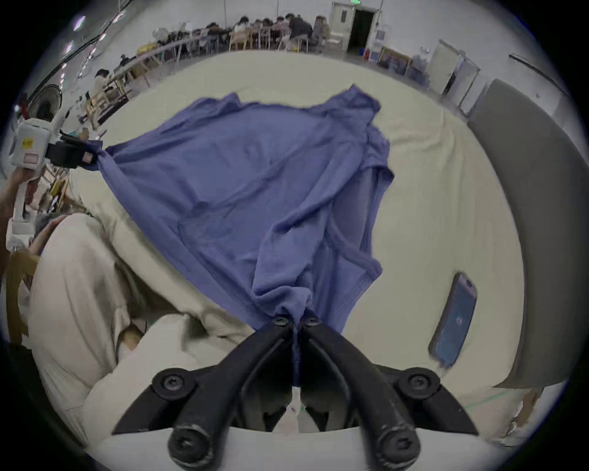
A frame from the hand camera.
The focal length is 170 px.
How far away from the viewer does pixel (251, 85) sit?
41 centimetres
